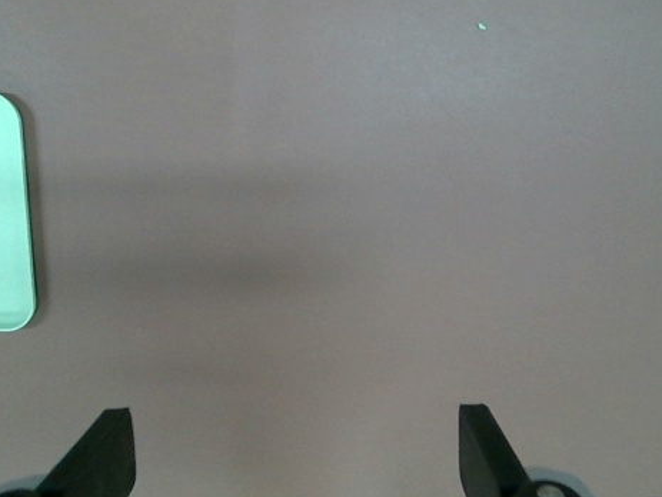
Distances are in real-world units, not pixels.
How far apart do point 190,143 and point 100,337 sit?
0.249 m

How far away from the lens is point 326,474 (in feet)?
2.230

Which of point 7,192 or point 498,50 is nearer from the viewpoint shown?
point 498,50

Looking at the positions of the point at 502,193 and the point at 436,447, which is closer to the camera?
the point at 502,193

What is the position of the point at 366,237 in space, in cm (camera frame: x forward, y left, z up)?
(60.6, -3.9, 1.2)

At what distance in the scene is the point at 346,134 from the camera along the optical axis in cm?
57.9

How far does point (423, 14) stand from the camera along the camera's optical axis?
1.798 ft

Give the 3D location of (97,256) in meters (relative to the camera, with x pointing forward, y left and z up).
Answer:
(0.615, 0.259, -0.008)

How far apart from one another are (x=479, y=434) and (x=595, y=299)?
0.555m

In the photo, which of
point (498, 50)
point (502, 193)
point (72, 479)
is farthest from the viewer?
point (502, 193)

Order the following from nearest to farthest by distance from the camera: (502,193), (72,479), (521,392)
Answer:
(72,479), (502,193), (521,392)

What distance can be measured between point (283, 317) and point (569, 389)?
0.341m

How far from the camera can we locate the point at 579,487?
67.9 centimetres

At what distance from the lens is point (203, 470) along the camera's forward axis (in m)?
0.680

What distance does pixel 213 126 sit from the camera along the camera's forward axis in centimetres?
57.9

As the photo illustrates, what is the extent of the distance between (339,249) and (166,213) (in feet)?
0.632

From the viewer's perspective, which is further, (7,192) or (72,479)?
(7,192)

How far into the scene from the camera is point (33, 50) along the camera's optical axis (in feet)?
1.843

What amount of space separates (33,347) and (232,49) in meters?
0.410

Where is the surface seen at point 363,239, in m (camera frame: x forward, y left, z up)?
(0.607, -0.036, 0.011)

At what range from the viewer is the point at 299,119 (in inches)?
22.67

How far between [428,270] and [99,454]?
0.511 meters

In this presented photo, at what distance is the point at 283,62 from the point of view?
0.561 metres
